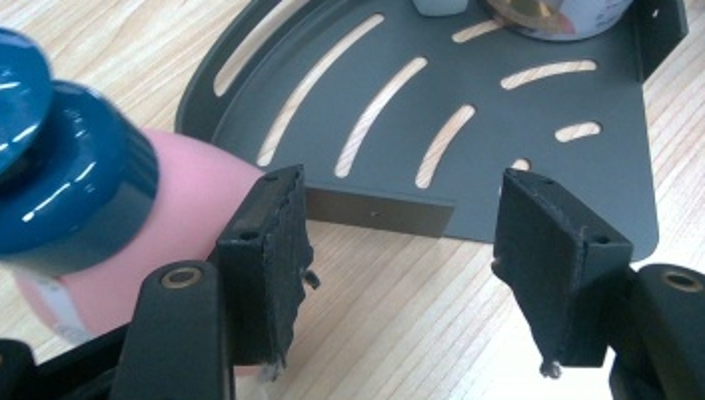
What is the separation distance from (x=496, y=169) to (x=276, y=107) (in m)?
0.120

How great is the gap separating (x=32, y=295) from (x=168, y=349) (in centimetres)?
6.9

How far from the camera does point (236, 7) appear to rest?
0.869 ft

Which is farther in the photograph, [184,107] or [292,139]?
[292,139]

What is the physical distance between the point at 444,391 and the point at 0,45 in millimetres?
178

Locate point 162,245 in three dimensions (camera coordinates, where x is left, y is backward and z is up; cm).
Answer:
(4.3, -10.0, -1.0)

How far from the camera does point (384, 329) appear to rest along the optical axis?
0.190 metres

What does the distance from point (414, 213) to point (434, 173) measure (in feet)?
0.148

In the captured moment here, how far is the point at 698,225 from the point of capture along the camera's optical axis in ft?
0.655

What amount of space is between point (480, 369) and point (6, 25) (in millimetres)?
334

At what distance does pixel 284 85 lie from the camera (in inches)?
9.46

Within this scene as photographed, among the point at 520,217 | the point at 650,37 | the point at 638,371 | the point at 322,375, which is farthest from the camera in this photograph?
the point at 650,37

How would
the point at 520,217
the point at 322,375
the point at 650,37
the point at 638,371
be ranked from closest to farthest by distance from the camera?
the point at 638,371 < the point at 520,217 < the point at 322,375 < the point at 650,37

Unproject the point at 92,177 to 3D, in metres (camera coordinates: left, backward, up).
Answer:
(0.048, -0.080, 0.004)

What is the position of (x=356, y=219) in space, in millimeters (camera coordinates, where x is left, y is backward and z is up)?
(-2, -197, -8)

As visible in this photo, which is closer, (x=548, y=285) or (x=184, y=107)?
(x=548, y=285)

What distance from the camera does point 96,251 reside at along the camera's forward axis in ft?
0.291

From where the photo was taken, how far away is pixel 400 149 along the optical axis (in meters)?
0.222

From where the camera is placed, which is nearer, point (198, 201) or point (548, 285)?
point (548, 285)

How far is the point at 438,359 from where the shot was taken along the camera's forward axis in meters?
0.185

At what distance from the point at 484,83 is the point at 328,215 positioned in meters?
0.115

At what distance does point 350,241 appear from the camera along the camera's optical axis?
0.675ft

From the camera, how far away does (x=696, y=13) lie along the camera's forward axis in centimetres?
24.6
